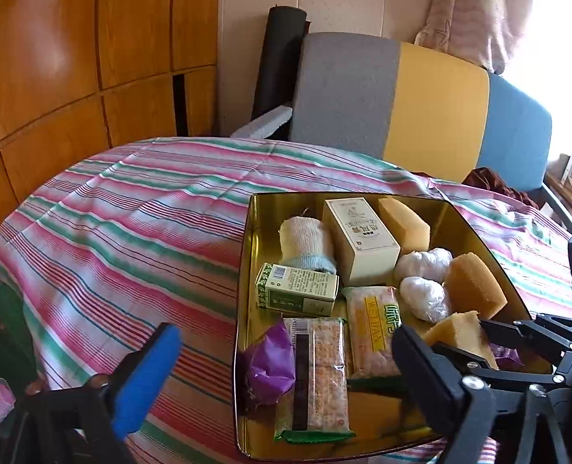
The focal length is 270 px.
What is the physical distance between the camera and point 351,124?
92.8 cm

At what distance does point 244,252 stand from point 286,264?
0.142 feet

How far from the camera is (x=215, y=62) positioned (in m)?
1.150

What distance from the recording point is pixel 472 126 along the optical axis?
766mm

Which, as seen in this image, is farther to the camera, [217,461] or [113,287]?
[113,287]

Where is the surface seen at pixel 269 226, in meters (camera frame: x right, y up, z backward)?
(-0.020, 0.007, -0.333)

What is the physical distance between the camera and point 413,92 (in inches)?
31.48

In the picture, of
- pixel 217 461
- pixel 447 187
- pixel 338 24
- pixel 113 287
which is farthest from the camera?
pixel 338 24

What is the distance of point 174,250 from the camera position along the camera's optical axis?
0.302 metres

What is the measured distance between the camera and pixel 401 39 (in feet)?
2.872

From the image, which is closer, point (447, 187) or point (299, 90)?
point (447, 187)

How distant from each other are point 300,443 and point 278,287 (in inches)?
5.11

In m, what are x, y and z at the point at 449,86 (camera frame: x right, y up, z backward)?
(0.607, 0.553, -0.744)

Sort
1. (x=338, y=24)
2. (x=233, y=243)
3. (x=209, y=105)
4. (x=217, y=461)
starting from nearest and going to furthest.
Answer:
(x=217, y=461), (x=233, y=243), (x=338, y=24), (x=209, y=105)

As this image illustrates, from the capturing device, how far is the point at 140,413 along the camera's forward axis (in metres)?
0.063

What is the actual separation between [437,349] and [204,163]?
1.593ft

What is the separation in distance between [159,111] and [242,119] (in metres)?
0.518

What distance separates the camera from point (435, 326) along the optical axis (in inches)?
6.89

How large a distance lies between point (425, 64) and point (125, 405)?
112.4 centimetres

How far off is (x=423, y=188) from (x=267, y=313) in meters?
0.373

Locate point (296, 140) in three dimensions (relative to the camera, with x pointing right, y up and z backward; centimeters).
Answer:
(4.2, 36.8, -102.6)

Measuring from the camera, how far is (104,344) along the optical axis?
7.54 inches
